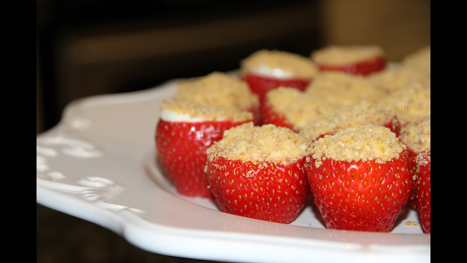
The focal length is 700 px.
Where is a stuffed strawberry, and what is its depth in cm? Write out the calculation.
Position in the image: (359, 178)
Endpoints: (342, 129), (378, 230)
Apparent size = sqrt((378 - 342)**2 + (230 - 129)**2) = 107 px
Actual size ~ 3.9 cm
Depth = focal length * actual size / apparent size = 700 * 3.9 / 107 = 25.5 cm
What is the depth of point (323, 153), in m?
0.258
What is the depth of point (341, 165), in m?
0.252
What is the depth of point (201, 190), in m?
0.314
